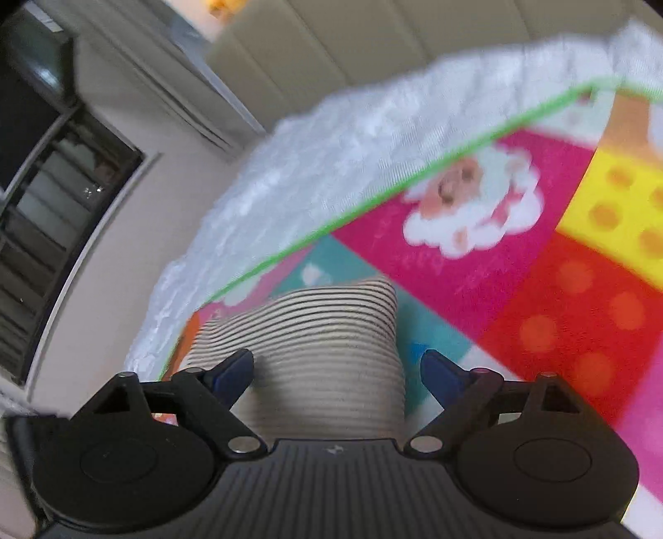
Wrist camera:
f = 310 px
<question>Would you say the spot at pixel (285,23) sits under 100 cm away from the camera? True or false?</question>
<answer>True.</answer>
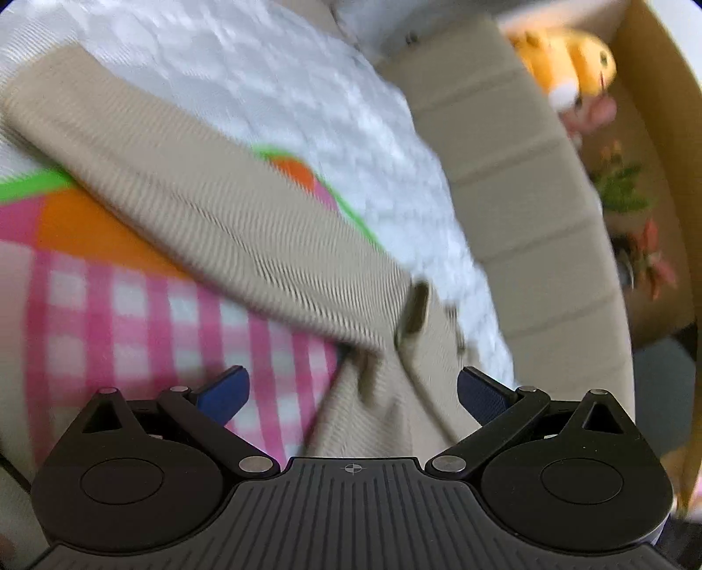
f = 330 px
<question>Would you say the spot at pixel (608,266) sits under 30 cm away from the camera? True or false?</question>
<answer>False.</answer>
